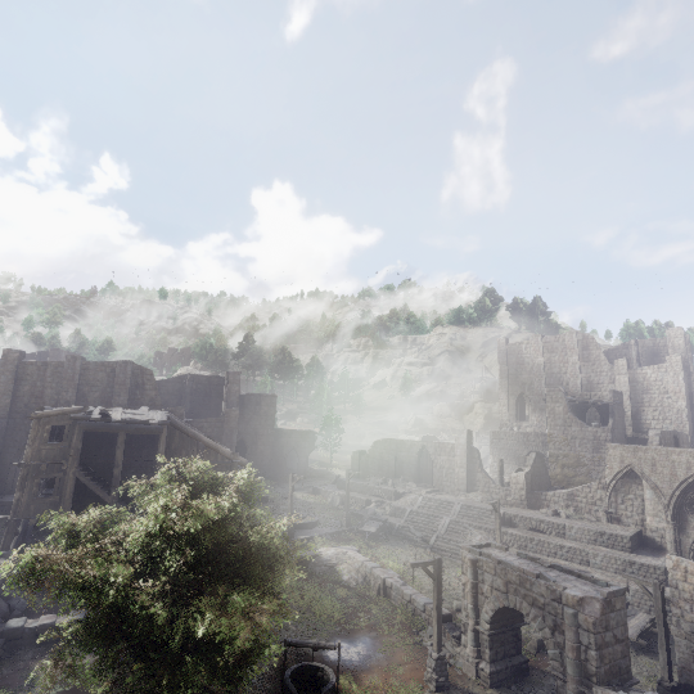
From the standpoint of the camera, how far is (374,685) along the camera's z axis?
16.9 metres

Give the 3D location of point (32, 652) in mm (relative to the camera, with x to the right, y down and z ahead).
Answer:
(-12777, 12404, 16546)

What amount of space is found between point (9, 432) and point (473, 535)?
130 feet

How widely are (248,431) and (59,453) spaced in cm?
3089

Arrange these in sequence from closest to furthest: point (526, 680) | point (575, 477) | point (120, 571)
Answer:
point (120, 571)
point (526, 680)
point (575, 477)

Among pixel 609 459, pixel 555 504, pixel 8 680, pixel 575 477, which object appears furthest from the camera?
pixel 575 477

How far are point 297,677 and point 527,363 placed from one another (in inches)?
2006

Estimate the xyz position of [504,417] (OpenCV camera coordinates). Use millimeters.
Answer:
(22017, 9952, 59071)

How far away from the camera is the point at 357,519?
39161 mm

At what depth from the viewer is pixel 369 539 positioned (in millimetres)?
34013

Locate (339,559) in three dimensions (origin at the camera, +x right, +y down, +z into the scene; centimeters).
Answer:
(-55, 1427, 2790)

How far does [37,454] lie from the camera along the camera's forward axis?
22131 mm

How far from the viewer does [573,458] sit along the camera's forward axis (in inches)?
1730

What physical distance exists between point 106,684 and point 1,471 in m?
32.9

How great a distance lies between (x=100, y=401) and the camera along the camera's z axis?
121 feet

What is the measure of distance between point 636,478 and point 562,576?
771 inches

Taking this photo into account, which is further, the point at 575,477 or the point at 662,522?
the point at 575,477

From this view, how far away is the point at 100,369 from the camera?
122 ft

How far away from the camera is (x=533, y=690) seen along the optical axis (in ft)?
57.9

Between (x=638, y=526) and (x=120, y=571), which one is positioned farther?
(x=638, y=526)

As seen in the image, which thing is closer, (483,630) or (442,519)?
(483,630)

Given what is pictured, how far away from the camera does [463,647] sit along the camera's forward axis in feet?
62.4

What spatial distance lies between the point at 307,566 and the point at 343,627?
7.28m
